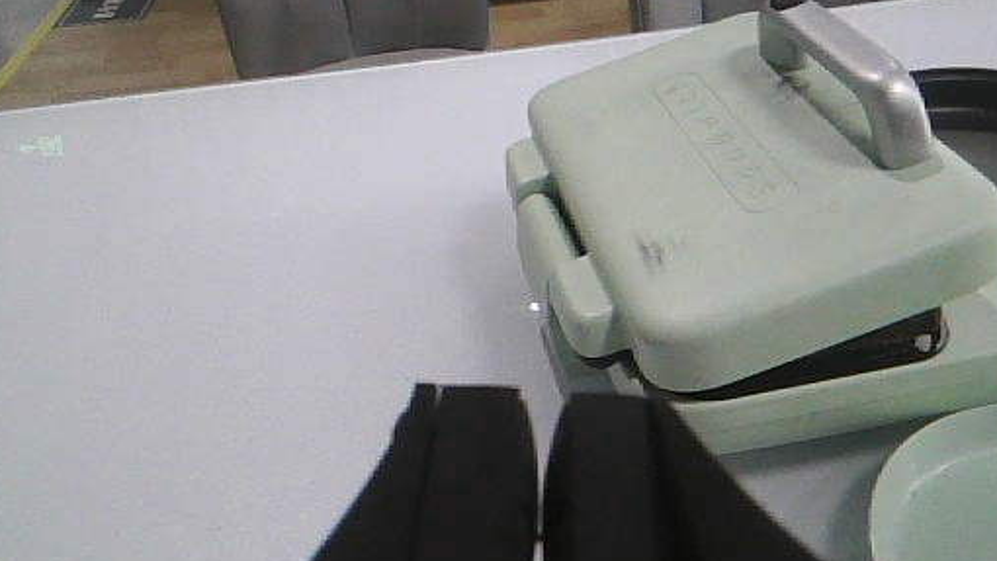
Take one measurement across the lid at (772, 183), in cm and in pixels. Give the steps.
Physical size ~ 19.6 cm
Edge pixels: (530, 279), (925, 124)
Apparent size = sqrt((925 - 530)**2 + (279 - 124)**2) = 424 px
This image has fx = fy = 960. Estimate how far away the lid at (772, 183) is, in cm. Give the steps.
Depth = focal length * physical size / apparent size = 960 * 19.6 / 424 = 44.4 cm
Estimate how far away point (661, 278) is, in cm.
40.3
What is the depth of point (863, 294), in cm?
38.2
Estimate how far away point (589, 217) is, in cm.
45.8
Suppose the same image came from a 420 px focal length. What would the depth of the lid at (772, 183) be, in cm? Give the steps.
Depth = focal length * physical size / apparent size = 420 * 19.6 / 424 = 19.4 cm
